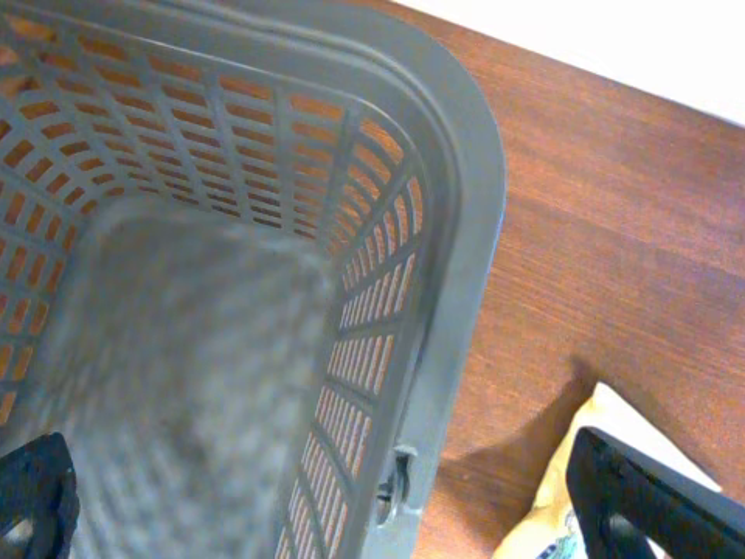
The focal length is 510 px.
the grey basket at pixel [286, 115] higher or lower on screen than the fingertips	higher
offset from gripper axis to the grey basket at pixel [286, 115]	0.018 metres to the left and 0.037 metres up
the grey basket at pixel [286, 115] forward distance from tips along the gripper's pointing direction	0.183 metres
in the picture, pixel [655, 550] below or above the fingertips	below
